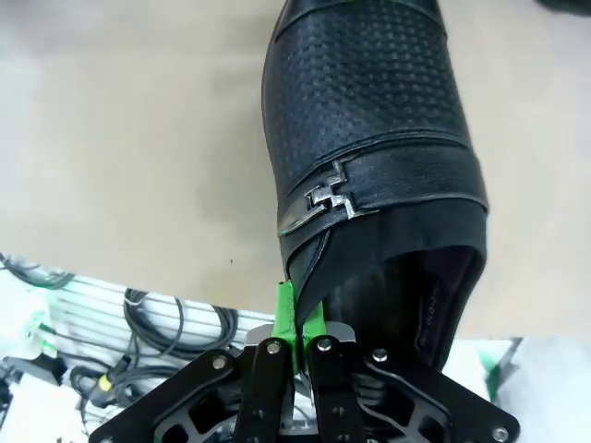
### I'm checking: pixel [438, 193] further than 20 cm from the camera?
No.

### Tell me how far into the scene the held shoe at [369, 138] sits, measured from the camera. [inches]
4.4 in.

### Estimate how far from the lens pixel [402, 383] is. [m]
0.086 m.

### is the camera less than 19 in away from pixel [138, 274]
Yes.

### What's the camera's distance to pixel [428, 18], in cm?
11.9 cm.

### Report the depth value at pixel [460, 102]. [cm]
12.2 cm.

